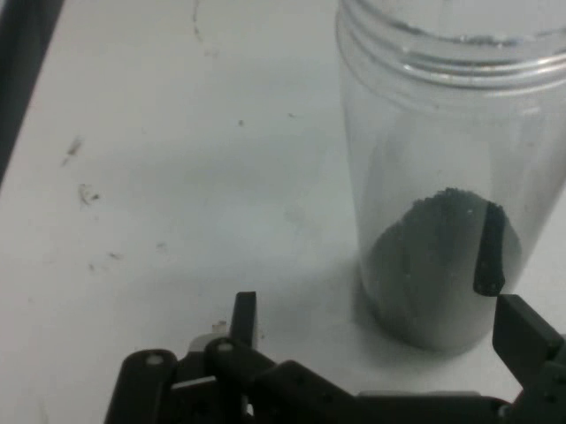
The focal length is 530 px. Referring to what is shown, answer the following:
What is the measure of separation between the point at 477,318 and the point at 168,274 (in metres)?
0.154

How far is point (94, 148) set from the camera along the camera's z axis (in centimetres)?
32.8

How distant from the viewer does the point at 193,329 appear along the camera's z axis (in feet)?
0.875

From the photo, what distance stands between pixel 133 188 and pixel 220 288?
0.275 ft

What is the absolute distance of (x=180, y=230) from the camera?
294mm

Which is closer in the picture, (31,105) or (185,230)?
(185,230)

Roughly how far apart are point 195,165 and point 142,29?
122 mm

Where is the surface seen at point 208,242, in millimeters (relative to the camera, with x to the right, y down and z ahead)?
(-41, 17, 288)

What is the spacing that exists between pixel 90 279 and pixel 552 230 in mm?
237

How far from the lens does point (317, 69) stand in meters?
0.331

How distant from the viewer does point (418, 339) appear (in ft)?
0.785

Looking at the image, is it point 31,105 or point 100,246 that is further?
point 31,105

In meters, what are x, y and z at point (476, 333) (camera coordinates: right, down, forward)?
(0.083, 0.053, 0.234)

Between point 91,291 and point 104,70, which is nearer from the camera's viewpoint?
point 91,291

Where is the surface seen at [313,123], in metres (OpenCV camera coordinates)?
(0.018, -0.052, 0.313)

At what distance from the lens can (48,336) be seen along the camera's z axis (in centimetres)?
27.7

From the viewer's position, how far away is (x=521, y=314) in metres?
0.153

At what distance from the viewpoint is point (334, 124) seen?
31.0 cm

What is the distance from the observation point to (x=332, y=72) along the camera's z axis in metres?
0.328

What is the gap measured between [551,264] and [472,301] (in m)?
0.073

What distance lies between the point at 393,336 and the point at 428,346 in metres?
0.016
